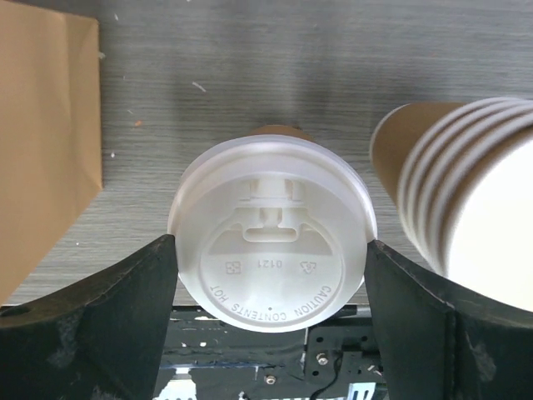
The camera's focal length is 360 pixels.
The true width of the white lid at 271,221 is 3.0 inches.
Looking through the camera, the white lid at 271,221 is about 5.2 inches away.
